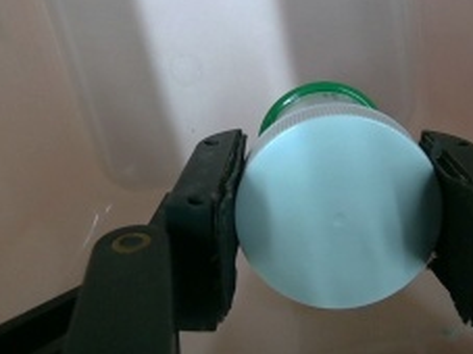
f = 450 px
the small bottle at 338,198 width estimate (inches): 1.5
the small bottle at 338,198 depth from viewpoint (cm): 7.9
